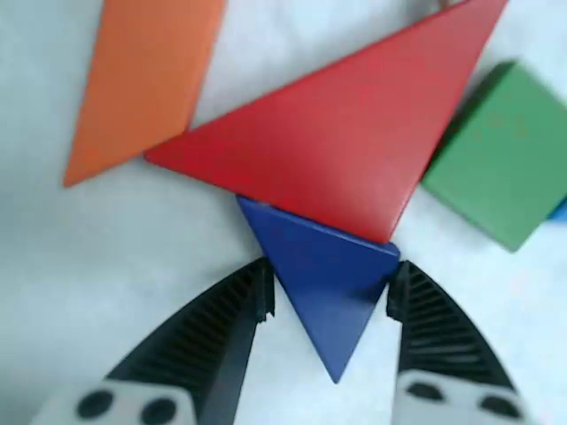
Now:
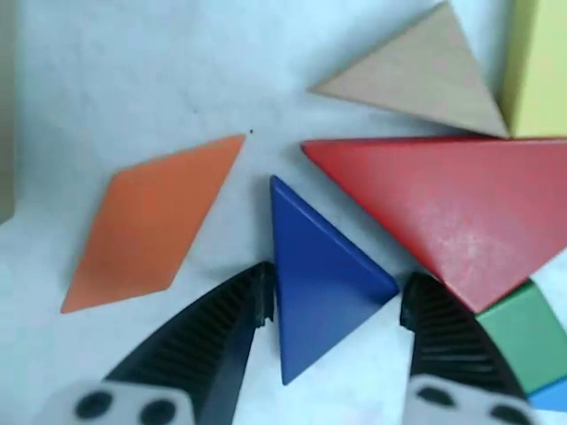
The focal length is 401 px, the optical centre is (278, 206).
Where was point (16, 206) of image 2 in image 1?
out of view
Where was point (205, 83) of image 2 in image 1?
out of view
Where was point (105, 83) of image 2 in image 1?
out of view
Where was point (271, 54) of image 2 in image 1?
out of view
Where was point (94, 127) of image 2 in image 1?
out of view
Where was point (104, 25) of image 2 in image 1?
out of view
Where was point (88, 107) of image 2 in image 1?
out of view
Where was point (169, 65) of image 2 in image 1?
out of view
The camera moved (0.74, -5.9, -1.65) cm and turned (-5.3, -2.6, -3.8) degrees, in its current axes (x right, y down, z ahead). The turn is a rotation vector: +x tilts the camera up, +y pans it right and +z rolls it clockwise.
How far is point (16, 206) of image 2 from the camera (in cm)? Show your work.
Match in image 1: out of view, so can't triangulate
Depth ≈ 10.7 cm
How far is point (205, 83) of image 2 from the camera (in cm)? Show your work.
Match in image 1: out of view, so can't triangulate
Depth ≈ 9.3 cm
